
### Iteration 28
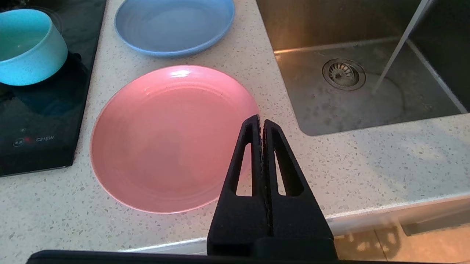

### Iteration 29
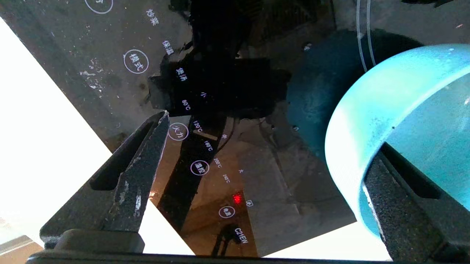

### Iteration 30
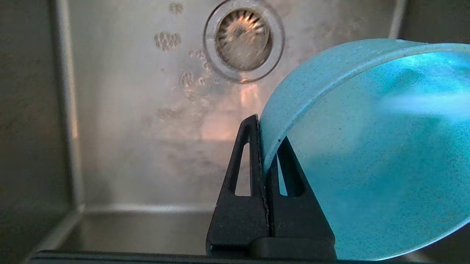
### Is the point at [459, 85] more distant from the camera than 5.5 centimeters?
yep

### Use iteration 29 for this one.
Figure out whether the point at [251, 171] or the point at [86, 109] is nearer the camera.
the point at [86, 109]

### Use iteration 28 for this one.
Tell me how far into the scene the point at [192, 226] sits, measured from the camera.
approximately 26 centimeters

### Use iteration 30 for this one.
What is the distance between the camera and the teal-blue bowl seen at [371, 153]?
approximately 17 centimeters

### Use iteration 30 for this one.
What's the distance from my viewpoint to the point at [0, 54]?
approximately 20 centimeters

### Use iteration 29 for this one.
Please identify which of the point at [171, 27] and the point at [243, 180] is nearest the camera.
the point at [171, 27]

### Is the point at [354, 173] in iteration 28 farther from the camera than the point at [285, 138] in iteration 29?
yep

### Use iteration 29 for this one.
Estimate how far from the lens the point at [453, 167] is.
approximately 15 centimeters

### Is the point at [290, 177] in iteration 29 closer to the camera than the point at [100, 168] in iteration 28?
yep

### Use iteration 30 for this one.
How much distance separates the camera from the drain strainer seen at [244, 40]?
approximately 36 centimeters

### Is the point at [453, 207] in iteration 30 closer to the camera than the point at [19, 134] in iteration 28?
yep

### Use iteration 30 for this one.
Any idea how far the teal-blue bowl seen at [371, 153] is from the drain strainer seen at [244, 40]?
approximately 26 centimeters

